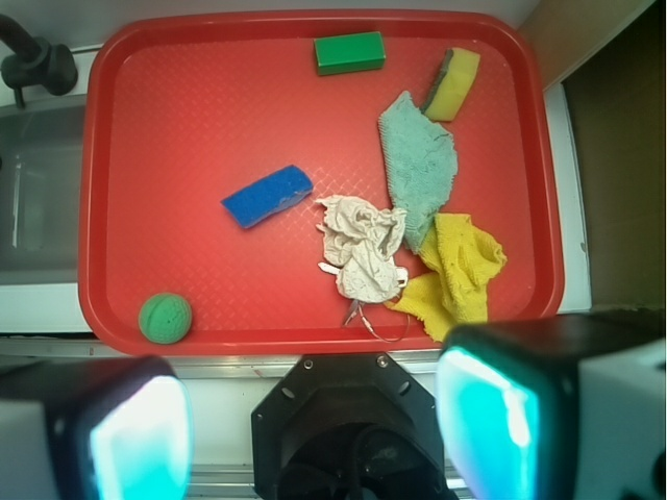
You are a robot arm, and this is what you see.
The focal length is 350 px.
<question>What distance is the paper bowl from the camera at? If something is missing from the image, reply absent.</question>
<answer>absent</answer>
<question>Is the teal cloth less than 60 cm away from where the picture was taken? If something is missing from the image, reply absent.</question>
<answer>yep</answer>
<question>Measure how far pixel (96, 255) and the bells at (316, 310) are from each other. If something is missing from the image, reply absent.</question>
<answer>absent</answer>
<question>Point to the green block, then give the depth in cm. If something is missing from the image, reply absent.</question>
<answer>(349, 51), 29.5 cm</answer>
